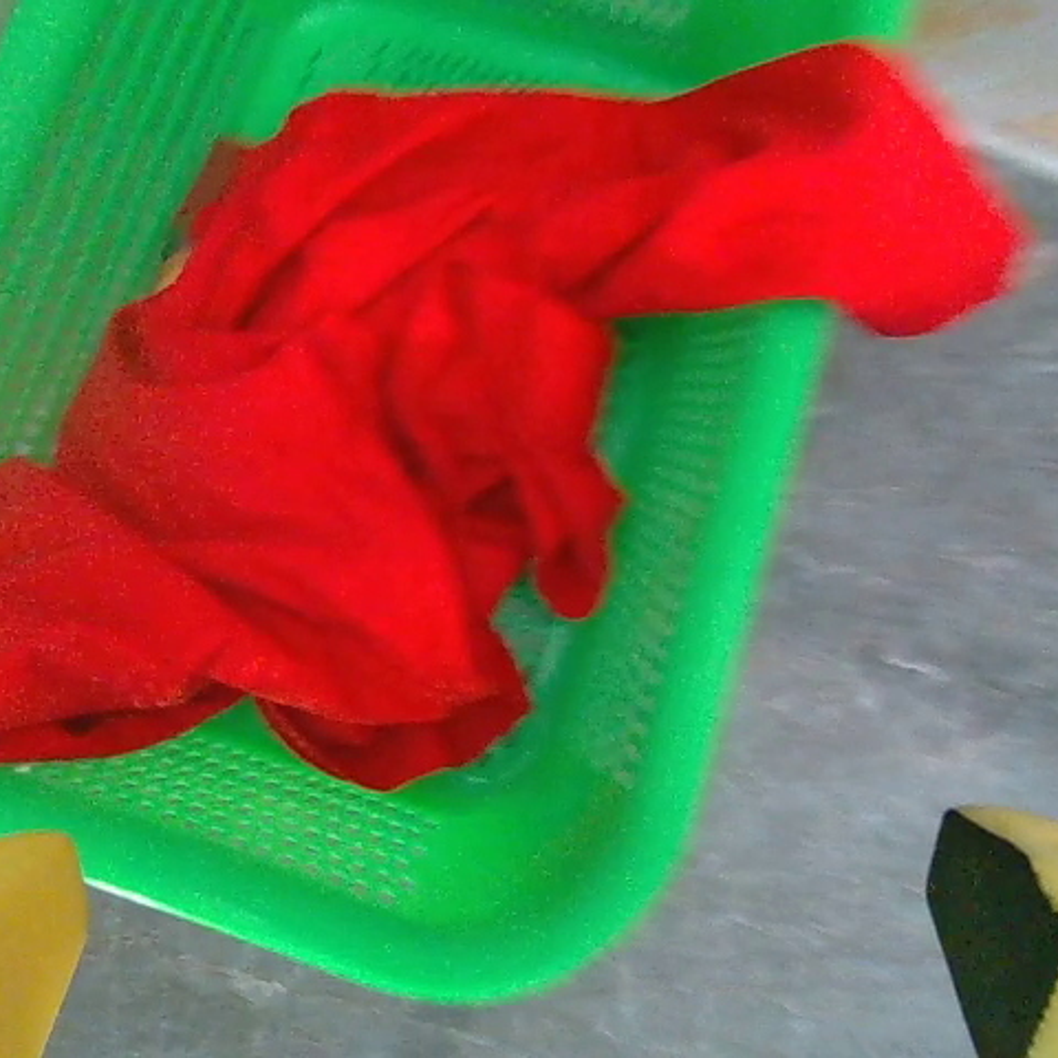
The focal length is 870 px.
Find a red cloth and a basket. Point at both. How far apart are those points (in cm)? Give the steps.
Red cloth: pixel (322, 450), depth: about 27.1 cm
Basket: pixel (466, 887), depth: about 24.9 cm
Difference in the image plane: about 13.5 cm
Depth difference = 27.1 - 24.9 = 2.2 cm
Straight-line distance = sqrt(difference in the image plane^2 + depth difference^2) = sqrt(13.5^2 + 2.2^2) = 13.7 cm
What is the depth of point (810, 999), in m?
0.306
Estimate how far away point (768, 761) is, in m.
0.320
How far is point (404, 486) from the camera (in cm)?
27.5
